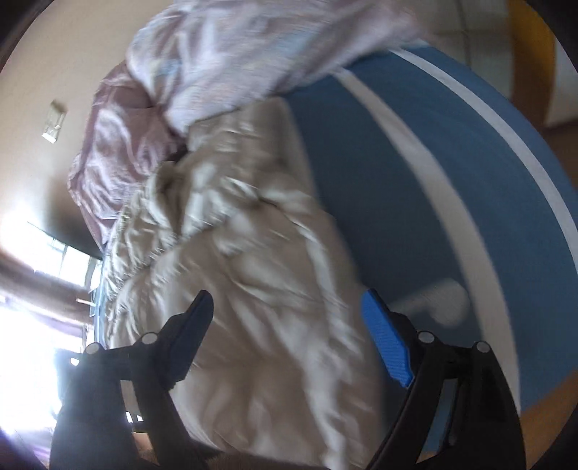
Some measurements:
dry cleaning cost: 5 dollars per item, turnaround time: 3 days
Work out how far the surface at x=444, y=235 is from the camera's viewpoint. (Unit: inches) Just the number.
6.3
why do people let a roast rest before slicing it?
resting helps the meat hold on to its juices when it's cut.
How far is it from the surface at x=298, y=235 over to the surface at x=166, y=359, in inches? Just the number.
5.7
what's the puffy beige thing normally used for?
it's normally worn to keep your body warm in cold weather.
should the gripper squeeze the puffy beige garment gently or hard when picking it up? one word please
gently
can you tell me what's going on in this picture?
a puffy beige garment lies on a dark blue surface with white stripes, with shiny pinkish-lilac fabric behind it and black gripper fingers in front.
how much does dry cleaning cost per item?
5 dollars per item
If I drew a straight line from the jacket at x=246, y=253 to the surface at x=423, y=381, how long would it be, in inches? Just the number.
6.9
